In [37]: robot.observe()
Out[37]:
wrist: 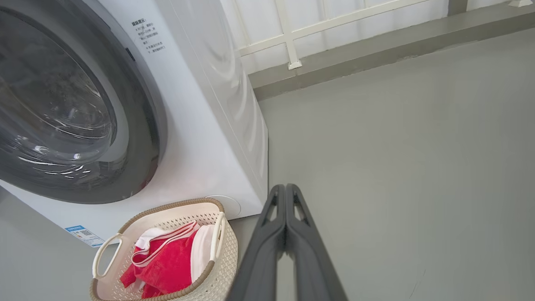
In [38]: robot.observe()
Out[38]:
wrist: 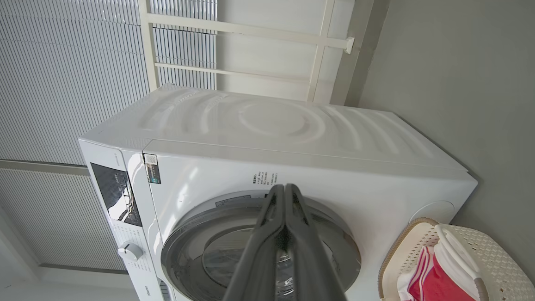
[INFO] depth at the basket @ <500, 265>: 33.9 centimeters.
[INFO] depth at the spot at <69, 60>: 136.9 centimeters.
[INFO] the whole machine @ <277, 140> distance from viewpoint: 54.0 centimeters.
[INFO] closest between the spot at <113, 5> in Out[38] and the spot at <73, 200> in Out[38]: The spot at <113, 5> in Out[38].
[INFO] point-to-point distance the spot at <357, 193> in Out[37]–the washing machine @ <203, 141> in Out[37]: 42.0 centimeters.
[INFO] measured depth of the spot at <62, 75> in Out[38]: 140.2 centimeters.
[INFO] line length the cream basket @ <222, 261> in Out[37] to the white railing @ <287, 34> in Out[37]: 115.6 centimeters.
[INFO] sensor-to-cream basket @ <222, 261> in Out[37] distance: 45.5 centimeters.
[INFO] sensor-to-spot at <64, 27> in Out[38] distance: 129.4 centimeters.
